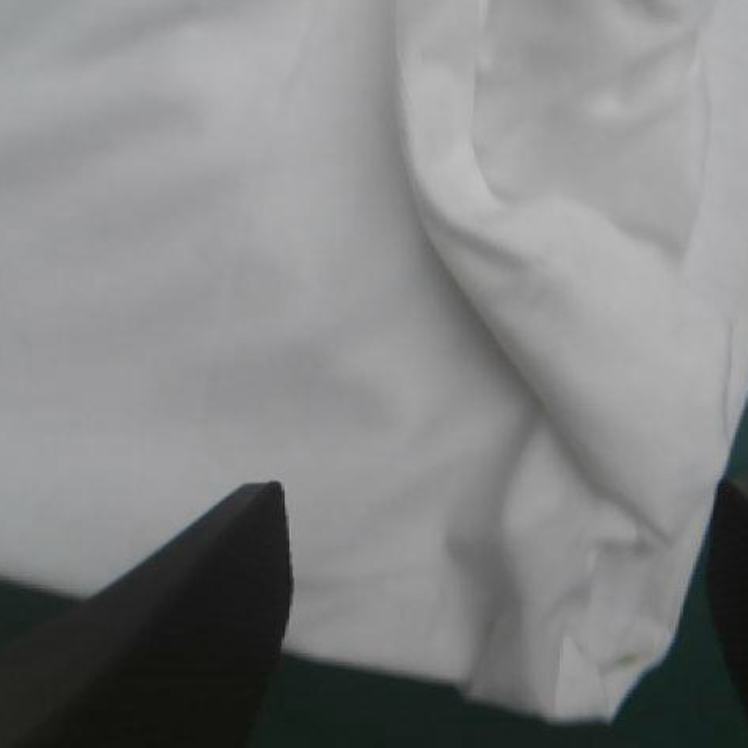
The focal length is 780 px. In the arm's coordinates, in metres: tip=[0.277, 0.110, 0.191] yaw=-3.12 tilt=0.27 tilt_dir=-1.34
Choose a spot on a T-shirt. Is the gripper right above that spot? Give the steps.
T-shirt: pixel (600, 306)
Spot straight below the gripper: (510, 406)
Offset right in the image ~ 0.026 m
Offset up in the image ~ 0.030 m
Image right, in the arm's axes = (cos(yaw), sin(yaw)) = (cos(-3.12), sin(-3.12)) = (-1.000, -0.022)
Image up, in the arm's axes = (-sin(yaw), cos(yaw)) = (0.022, -1.000)
Move = offset right * image right + offset up * image up = 0.026 * (-1.000, -0.022) + 0.030 * (0.022, -1.000) = (-0.025, -0.031) m
Goal = tip + move = (0.277, 0.110) + (-0.025, -0.031) = (0.252, 0.079) m
Distance to move = sqrt((-0.025)**2 + (-0.031)**2) = 0.040 m
Lined up (within 0.02 m)? 0.040 >= 0.02, so no
